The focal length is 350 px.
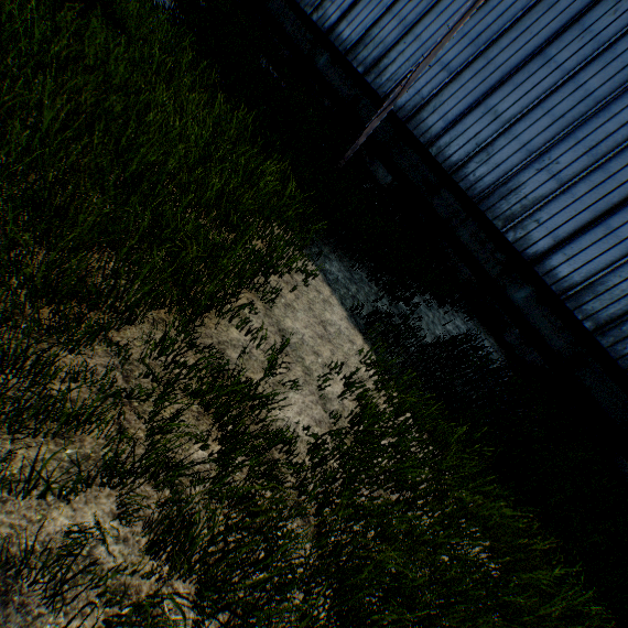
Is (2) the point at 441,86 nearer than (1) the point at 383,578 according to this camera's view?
No

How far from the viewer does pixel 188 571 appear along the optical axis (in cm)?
220

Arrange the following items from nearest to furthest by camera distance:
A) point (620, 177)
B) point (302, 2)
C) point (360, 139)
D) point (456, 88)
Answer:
point (360, 139) → point (620, 177) → point (456, 88) → point (302, 2)

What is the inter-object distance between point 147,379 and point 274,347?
53.9 inches

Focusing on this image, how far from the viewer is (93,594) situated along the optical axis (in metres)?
1.98

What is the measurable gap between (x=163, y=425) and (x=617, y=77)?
16.1 m

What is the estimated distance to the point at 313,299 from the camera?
562 cm

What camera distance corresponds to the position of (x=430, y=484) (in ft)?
14.5

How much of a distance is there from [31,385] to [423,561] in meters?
3.92

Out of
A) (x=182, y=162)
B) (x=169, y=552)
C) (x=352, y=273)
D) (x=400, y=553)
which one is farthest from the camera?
(x=352, y=273)

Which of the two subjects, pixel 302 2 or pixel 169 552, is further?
pixel 302 2

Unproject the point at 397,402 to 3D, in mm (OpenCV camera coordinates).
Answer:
(1136, 1220, 4870)

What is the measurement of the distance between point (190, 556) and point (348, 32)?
61.8 ft

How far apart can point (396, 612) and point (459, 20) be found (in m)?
10.8

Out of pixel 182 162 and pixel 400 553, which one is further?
pixel 182 162

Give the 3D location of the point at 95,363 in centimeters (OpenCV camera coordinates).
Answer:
(-173, 39, 275)

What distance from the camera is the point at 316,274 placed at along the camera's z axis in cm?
586

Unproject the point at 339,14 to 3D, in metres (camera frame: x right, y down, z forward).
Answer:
(1.11, -12.96, 15.28)

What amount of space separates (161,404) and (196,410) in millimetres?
461

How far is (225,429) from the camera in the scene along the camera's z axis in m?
3.05

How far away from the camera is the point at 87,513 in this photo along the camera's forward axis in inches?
85.5

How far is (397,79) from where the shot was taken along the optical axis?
14.2 meters

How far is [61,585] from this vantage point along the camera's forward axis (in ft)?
5.76
